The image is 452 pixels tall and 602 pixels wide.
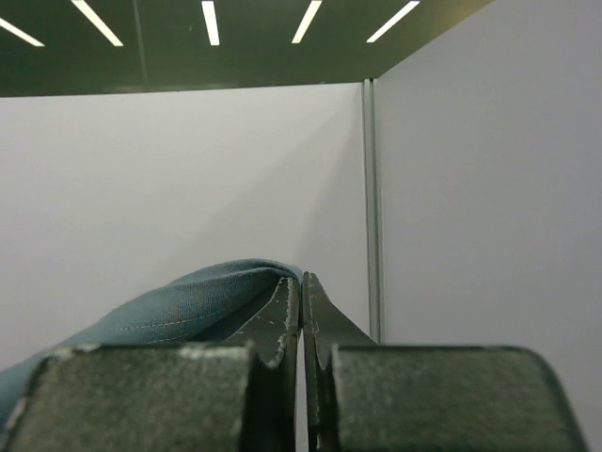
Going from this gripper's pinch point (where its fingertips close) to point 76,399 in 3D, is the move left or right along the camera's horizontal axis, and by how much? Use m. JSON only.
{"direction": "left", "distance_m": 0.018}

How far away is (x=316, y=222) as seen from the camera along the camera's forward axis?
2.690 ft

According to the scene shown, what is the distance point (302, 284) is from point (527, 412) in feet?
0.322

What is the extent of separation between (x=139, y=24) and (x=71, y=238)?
183.8cm

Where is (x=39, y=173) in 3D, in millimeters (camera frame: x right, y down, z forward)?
(-516, -110, 710)

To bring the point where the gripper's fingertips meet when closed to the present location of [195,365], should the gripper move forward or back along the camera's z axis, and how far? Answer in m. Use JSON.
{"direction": "back", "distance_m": 0.116}

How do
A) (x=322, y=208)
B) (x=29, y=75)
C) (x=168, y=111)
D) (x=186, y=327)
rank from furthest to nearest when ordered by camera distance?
1. (x=29, y=75)
2. (x=322, y=208)
3. (x=168, y=111)
4. (x=186, y=327)

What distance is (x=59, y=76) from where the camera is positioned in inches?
89.50

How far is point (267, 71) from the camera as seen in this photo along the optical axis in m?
2.490

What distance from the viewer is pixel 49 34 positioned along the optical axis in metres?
2.079

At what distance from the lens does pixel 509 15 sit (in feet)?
1.427

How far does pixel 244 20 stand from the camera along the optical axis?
2.093 meters

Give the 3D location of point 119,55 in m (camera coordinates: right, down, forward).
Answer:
(-1.131, -1.070, 2.230)

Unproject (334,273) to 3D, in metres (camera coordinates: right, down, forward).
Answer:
(0.068, 0.100, 0.851)

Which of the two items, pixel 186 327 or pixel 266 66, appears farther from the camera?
pixel 266 66

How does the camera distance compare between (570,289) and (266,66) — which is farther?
(266,66)

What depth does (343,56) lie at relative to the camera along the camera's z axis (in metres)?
2.449

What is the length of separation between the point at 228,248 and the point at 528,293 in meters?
0.563

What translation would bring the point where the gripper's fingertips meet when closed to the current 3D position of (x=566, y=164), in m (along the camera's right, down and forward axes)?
(0.281, -0.089, 0.239)

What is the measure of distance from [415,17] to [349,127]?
1.869m

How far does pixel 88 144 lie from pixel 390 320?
0.725 m

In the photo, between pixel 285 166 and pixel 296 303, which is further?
pixel 285 166

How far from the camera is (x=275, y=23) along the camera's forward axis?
2134 mm

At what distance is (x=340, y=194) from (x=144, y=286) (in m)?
0.468

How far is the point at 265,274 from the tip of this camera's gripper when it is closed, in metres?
0.018

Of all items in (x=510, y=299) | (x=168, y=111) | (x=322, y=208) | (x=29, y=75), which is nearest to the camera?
(x=510, y=299)

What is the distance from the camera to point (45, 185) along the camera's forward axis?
0.715 m
